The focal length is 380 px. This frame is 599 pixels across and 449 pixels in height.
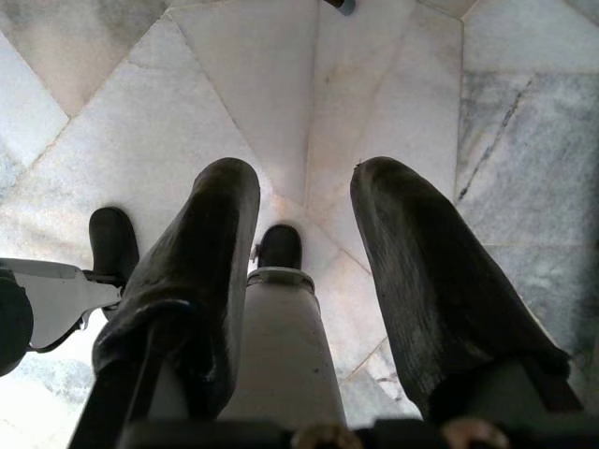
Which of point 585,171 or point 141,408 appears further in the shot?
point 585,171

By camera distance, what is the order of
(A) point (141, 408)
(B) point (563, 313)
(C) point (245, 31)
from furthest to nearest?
1. (B) point (563, 313)
2. (C) point (245, 31)
3. (A) point (141, 408)

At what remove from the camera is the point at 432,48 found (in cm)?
61.5

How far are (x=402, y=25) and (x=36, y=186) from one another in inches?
26.12

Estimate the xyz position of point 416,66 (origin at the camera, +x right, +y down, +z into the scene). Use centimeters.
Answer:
(19.6, -25.2, 61.7)

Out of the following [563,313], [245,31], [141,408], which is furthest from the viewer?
[563,313]

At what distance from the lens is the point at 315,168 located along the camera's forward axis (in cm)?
63.0

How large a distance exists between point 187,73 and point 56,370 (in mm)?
564

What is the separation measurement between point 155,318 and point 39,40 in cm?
74.0

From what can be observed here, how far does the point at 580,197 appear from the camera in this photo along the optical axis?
2.105ft

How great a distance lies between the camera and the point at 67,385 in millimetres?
665

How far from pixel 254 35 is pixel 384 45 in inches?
8.36

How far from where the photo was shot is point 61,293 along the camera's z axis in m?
0.408

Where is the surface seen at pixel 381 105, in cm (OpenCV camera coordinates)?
(13.8, -18.9, 62.1)

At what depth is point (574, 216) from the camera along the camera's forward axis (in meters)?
0.644

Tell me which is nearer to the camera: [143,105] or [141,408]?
[141,408]

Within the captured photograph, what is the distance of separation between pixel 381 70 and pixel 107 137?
467 millimetres

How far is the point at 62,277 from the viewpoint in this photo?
1.364 feet

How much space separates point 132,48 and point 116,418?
678 millimetres

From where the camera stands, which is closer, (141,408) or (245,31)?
(141,408)

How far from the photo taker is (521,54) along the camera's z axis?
0.620 metres

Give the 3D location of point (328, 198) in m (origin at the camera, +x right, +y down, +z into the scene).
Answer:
(0.050, -0.035, 0.634)

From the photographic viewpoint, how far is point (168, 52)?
24.14 inches
